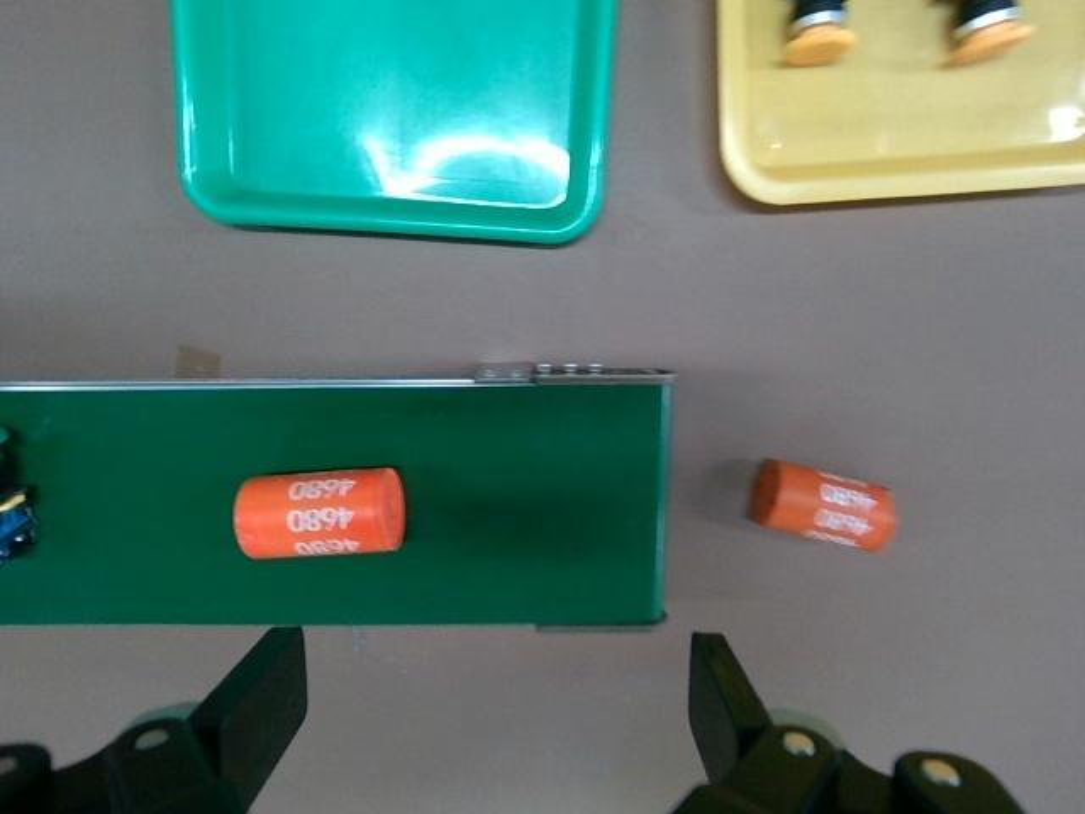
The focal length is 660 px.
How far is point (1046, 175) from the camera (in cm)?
38.8
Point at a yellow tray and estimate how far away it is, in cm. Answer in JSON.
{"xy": [899, 160], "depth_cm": 40.4}
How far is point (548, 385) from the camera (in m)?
0.369
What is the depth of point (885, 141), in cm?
40.5
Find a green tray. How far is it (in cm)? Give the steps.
Position in the image: (390, 102)
Edge pixels: (177, 122), (607, 122)
Span in the image = 607 - 177 = 430 px
Physical span ≈ 25.1 cm
Depth = focal length * physical span / span in the image = 660 * 25.1 / 430 = 38.5 cm
